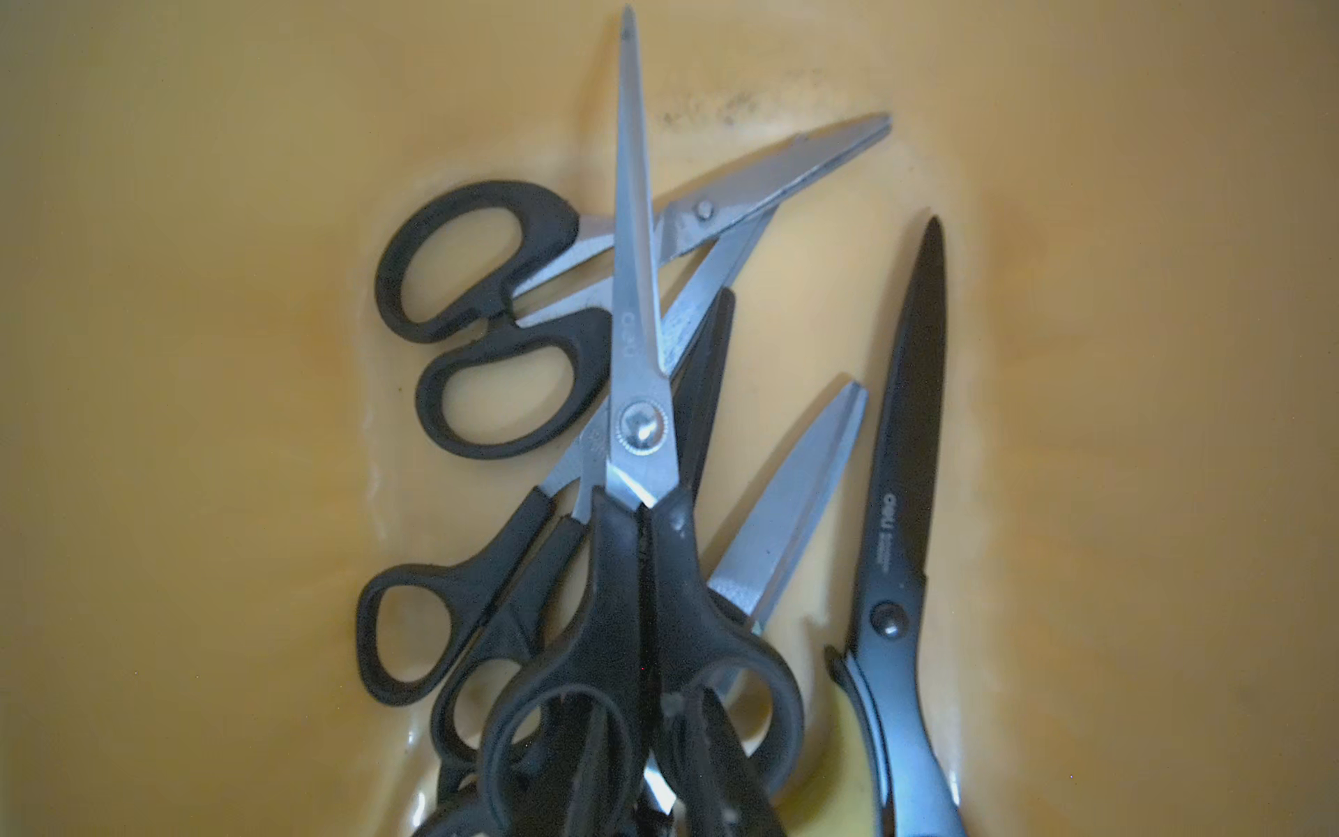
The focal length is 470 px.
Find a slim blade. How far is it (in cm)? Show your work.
Position in the image: (750, 577)
Edges: (735, 604), (865, 392)
Apparent span = √((865 - 735)² + (604 - 392)²) = 249 px
Real span ≈ 5.4 cm
Depth = focal length · real span / apparent span = 470 · 5.4 / 249 = 10.2 cm
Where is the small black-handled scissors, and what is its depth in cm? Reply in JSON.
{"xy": [565, 236], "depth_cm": 10.5}
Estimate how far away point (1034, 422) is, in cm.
9.9
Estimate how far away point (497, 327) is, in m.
0.110
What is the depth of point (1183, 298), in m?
0.084
